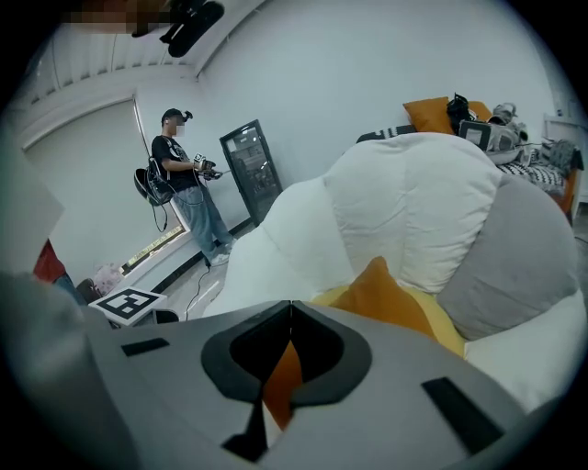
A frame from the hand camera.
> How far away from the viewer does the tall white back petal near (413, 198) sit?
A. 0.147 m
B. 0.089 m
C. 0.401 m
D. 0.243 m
D
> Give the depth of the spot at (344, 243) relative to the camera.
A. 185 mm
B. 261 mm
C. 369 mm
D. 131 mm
C
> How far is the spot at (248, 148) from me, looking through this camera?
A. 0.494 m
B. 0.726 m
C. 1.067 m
C
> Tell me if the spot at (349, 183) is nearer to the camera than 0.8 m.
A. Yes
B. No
A
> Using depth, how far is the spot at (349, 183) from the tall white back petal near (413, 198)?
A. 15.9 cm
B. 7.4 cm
A
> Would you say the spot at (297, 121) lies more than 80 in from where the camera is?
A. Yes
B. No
B
